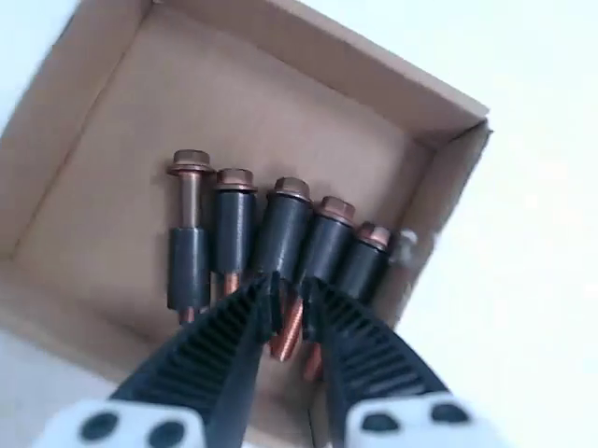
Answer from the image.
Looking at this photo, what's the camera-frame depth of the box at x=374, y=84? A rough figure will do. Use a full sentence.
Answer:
The z-distance from the camera to the box at x=374, y=84 is 18 centimetres.
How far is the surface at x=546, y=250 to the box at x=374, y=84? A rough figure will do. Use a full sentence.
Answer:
Going straight from the surface at x=546, y=250 to the box at x=374, y=84 covers 12 centimetres.
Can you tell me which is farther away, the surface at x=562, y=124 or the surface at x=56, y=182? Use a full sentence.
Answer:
Of the surface at x=562, y=124 and the surface at x=56, y=182, the one farther from the camera is the surface at x=562, y=124.
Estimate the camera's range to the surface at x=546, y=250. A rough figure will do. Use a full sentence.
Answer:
The estimated depth of the surface at x=546, y=250 from the camera is 21 centimetres.
